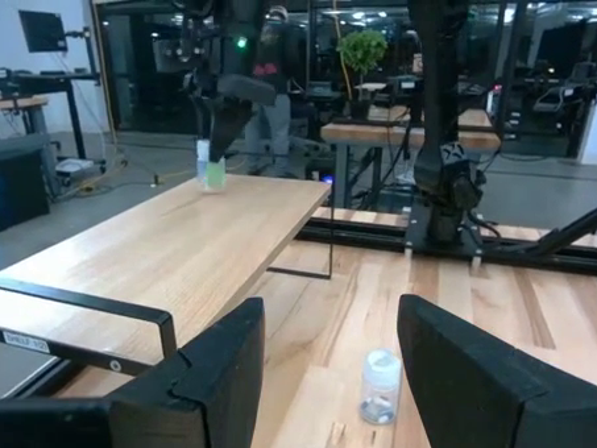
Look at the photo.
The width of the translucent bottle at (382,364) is 3 cm.
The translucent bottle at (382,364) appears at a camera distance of 37 cm.
